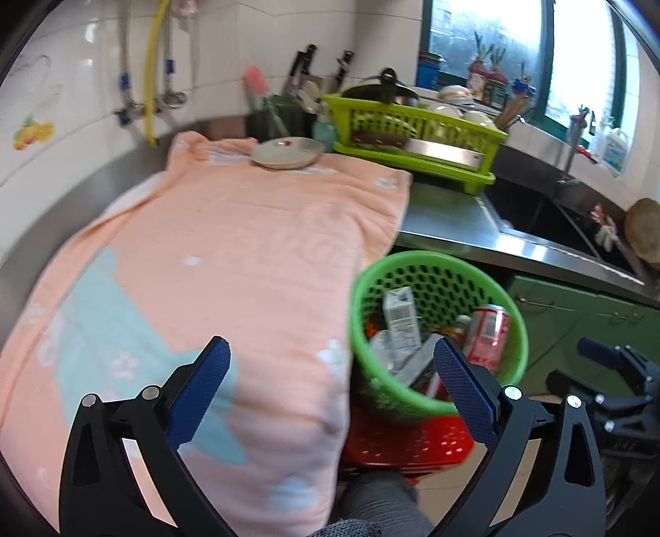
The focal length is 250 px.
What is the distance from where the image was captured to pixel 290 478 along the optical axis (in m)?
0.142

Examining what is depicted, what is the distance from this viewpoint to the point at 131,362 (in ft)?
0.629

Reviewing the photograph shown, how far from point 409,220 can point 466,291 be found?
0.528 ft

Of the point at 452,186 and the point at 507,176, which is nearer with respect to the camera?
the point at 452,186

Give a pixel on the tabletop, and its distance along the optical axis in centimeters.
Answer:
(454, 223), 43.5 centimeters

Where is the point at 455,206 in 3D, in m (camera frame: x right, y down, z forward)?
(0.263, -0.128, 0.488)

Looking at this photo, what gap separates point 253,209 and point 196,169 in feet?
1.013

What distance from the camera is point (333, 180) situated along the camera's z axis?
485 millimetres

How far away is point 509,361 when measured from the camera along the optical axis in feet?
0.918

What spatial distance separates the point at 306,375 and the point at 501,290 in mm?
336

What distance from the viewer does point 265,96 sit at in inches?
22.62

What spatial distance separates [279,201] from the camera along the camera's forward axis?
0.427 metres

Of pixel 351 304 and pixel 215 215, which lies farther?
pixel 215 215

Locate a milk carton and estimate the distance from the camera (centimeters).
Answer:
(400,318), 35.8 centimeters

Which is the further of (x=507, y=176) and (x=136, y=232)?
(x=507, y=176)

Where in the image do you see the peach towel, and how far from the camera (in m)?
(231, 264), 0.309 m

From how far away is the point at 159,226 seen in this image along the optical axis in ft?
1.207

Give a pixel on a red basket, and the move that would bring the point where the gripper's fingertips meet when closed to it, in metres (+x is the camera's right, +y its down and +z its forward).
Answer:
(408, 442), offset (0.148, 0.305, 0.259)

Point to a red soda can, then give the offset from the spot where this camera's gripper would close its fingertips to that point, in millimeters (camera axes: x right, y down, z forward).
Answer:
[489, 331], offset (221, 56, 170)

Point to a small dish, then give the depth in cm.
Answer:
(287, 153), 59.2 cm

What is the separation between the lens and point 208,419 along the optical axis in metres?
0.169

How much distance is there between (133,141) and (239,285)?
492mm

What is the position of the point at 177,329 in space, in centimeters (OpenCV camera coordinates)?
(-16.6, 6.7, 23.2)
